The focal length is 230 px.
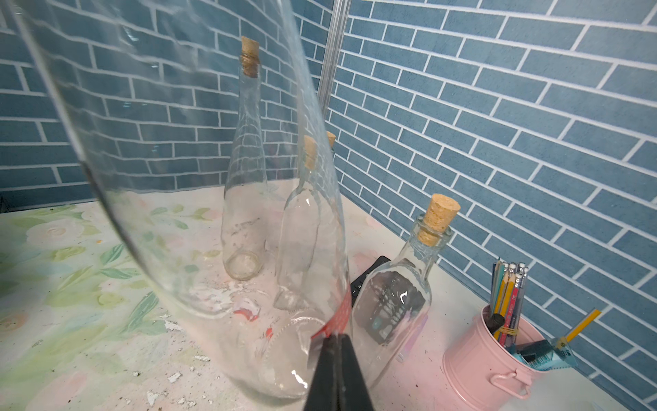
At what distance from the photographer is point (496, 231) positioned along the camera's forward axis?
534 millimetres

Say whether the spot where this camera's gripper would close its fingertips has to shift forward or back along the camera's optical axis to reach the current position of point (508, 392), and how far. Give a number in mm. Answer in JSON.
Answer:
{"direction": "forward", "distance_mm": 210}

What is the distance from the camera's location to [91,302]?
323 millimetres

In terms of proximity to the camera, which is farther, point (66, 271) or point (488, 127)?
point (488, 127)

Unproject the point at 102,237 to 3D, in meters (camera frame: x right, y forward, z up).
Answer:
(-0.412, 0.414, -0.041)

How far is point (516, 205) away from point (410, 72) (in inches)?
15.38

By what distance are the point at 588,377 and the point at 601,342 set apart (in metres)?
0.078

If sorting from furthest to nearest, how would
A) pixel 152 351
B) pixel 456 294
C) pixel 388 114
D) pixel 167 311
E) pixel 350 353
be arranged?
pixel 388 114 > pixel 456 294 > pixel 167 311 > pixel 152 351 > pixel 350 353

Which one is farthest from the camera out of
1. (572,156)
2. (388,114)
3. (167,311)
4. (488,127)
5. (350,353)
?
(388,114)

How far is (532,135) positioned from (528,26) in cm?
19.0

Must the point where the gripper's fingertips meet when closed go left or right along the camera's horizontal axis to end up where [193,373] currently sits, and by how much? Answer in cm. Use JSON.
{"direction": "left", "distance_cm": 17.5}

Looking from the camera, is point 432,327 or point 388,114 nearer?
point 432,327

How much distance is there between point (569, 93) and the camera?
1.364 feet

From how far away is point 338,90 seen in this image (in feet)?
2.542

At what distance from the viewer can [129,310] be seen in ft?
1.078

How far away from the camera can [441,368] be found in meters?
0.390

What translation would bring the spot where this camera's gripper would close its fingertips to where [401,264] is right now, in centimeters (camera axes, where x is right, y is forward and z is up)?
(6.3, 11.5, 0.7)

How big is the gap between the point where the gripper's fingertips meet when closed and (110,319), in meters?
0.383

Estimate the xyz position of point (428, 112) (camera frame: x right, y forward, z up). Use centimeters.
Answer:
(24.7, 58.5, 23.8)

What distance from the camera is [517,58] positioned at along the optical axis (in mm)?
456

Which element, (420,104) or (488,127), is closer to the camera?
(488,127)

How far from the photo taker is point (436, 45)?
0.544 m

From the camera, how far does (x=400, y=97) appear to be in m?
0.630

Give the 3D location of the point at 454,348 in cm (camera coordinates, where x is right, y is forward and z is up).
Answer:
(20.1, 37.8, -20.7)

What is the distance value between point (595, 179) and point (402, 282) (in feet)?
1.534

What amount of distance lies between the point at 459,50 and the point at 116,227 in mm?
728

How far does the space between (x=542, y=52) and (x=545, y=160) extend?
0.614ft
